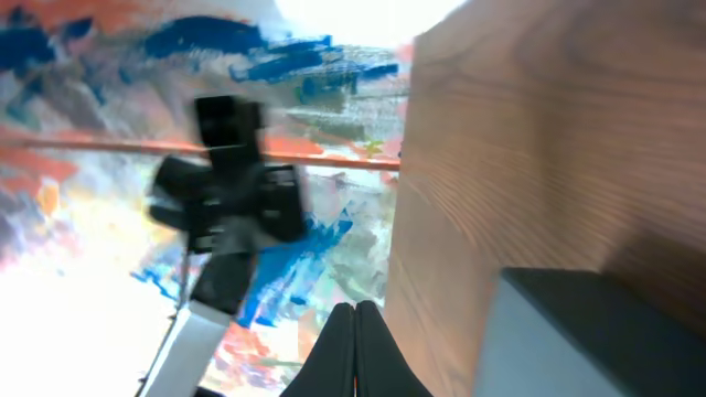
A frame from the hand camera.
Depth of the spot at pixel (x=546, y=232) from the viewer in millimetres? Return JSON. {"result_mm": 344}
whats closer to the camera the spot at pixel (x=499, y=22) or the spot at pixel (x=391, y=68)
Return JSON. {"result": "spot at pixel (x=499, y=22)"}
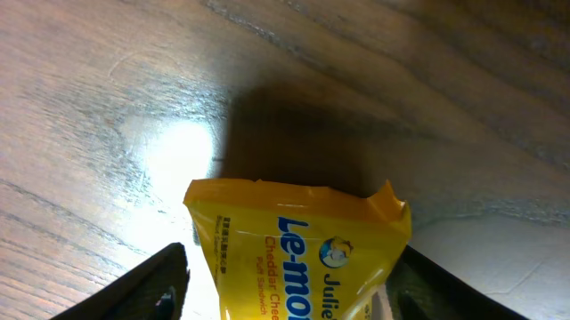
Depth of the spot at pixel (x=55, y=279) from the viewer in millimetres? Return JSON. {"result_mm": 116}
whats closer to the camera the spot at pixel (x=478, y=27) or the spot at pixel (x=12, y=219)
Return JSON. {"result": "spot at pixel (x=478, y=27)"}
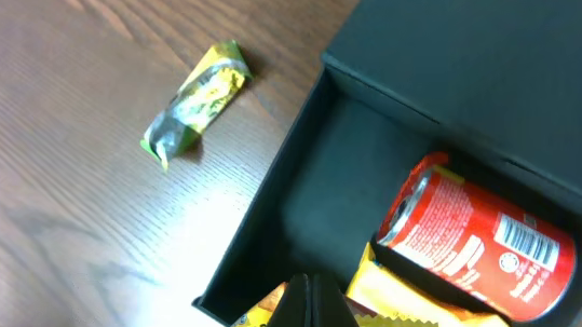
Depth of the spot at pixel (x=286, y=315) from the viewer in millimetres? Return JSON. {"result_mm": 69}
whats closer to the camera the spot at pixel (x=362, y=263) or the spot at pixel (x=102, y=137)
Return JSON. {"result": "spot at pixel (x=362, y=263)"}
